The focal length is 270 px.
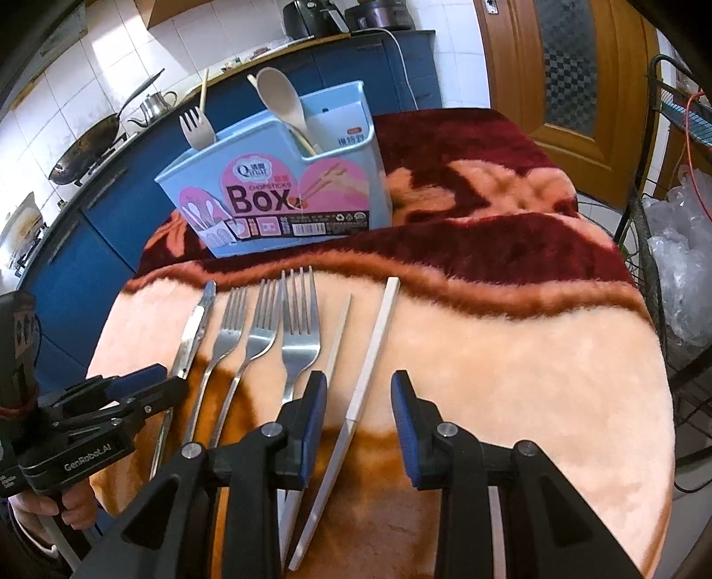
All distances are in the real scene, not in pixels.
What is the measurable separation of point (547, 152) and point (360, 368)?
140.2cm

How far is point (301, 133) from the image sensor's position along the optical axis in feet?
0.593

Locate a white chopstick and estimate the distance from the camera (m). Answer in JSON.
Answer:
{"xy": [383, 320], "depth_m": 0.156}

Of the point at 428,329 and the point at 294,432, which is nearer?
the point at 294,432

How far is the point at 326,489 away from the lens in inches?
4.27

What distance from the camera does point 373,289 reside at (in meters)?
0.171

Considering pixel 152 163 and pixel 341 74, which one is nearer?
pixel 152 163

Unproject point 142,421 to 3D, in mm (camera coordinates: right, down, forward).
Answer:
(-134, 70, 121)

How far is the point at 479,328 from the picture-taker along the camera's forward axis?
0.449 feet

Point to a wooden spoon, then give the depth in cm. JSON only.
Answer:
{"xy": [280, 95], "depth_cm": 15.7}

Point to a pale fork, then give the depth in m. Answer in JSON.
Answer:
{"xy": [196, 127], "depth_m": 0.178}

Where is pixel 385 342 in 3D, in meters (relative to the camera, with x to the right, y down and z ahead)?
(0.016, 0.018, 0.149)

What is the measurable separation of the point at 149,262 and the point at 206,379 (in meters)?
0.277

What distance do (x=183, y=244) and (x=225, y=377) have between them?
0.243 m

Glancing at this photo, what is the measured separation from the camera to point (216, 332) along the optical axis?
0.190 metres

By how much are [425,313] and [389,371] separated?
0.129ft

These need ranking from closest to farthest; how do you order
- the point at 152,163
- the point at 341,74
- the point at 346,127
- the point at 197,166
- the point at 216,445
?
the point at 216,445
the point at 197,166
the point at 346,127
the point at 152,163
the point at 341,74

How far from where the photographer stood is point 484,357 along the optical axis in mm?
127

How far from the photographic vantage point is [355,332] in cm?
15.8

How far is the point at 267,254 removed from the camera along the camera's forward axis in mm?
225
